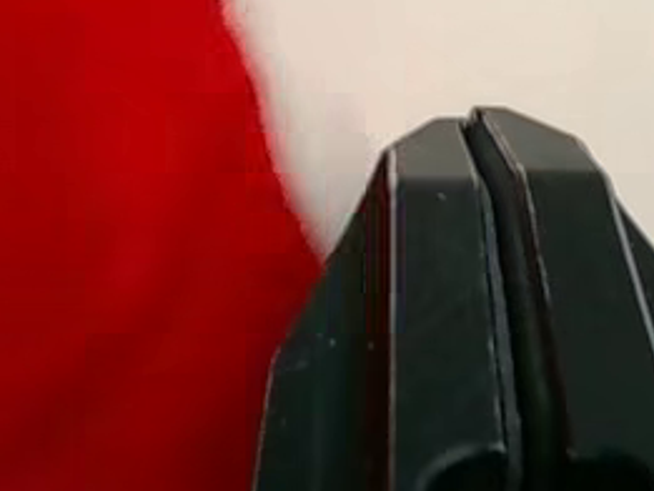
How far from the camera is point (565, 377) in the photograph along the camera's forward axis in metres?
0.060

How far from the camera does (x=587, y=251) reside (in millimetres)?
67

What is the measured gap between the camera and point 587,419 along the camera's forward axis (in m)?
0.058

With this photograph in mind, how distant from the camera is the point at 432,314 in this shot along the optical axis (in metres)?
0.064

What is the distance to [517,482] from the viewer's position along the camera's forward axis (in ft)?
0.197

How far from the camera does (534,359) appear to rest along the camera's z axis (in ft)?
0.204

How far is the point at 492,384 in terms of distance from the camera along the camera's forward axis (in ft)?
0.199

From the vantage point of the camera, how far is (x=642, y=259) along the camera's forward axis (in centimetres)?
6.9

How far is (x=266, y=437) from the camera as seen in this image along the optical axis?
2.46 inches
